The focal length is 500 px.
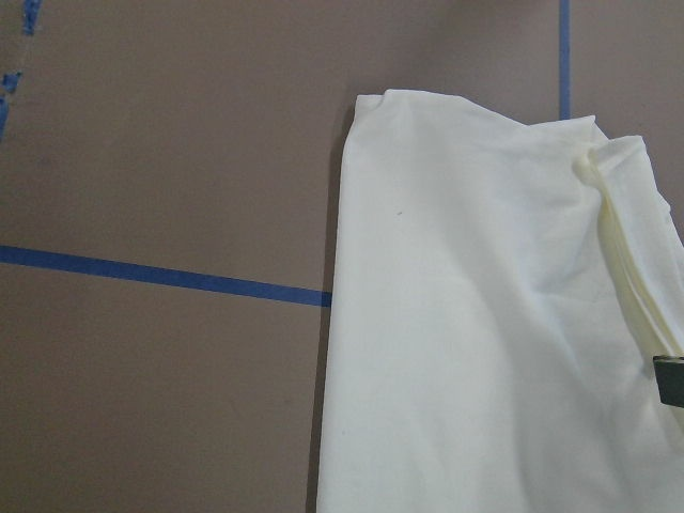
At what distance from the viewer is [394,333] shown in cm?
33.0

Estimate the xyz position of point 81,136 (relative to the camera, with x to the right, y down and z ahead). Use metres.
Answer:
(-0.164, -0.077, 0.312)

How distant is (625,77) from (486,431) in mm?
323

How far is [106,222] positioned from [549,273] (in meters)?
0.307

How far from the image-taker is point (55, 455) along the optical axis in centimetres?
27.3

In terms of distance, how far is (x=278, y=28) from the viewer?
1.178 feet

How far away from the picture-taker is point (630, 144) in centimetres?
39.3

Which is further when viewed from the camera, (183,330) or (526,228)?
(526,228)

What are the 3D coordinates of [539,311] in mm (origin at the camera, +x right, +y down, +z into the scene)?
(142, 38, 360)

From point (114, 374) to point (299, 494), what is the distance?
0.426 feet

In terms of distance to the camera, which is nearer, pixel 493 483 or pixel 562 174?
pixel 493 483

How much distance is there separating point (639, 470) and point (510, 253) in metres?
0.178

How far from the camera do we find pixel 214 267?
314 mm

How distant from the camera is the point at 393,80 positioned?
0.372 meters

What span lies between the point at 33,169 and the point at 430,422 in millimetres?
295

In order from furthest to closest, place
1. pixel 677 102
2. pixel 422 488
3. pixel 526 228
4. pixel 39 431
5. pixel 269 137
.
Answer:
pixel 677 102 → pixel 526 228 → pixel 269 137 → pixel 422 488 → pixel 39 431

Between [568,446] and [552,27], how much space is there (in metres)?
0.335

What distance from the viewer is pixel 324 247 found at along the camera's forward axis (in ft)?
1.092

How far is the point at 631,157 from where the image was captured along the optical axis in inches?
15.33

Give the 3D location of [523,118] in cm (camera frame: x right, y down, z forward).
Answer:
(14.3, -11.2, 39.4)

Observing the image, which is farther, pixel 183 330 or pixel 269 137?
pixel 269 137

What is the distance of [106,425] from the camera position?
28.2 cm

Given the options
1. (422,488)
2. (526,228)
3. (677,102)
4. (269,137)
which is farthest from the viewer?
(677,102)
